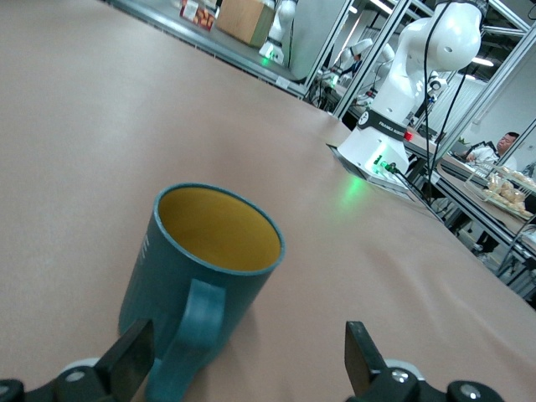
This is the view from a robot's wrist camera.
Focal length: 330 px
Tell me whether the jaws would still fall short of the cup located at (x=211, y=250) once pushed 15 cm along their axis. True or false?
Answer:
False
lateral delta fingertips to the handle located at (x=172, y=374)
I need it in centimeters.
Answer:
Roughly 3.9 cm to the left for the handle.
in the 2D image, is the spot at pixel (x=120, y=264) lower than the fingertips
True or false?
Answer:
False.
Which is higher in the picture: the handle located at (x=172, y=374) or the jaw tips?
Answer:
The jaw tips are higher in the picture.
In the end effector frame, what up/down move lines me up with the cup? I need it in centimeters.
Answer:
About 2.3 cm up.
